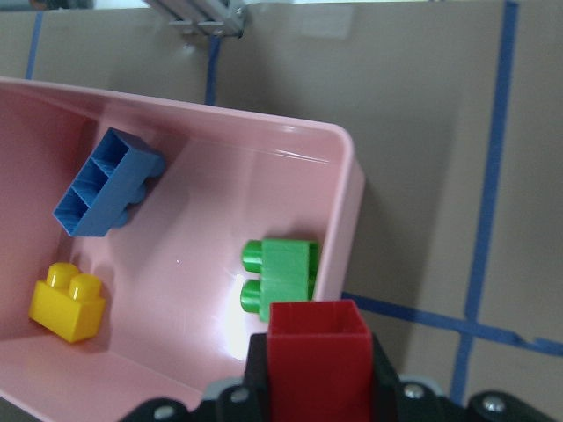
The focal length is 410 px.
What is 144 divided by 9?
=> 144 divided by 9 is 16.
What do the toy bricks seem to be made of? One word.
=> Plastic
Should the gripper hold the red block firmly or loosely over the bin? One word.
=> Firmly
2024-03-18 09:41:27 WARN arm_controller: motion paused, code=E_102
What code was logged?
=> The logged code is E_102.
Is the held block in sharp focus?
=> No, the block held in the gripper looks slightly blurry.
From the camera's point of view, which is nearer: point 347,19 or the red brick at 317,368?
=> The red brick at 317,368
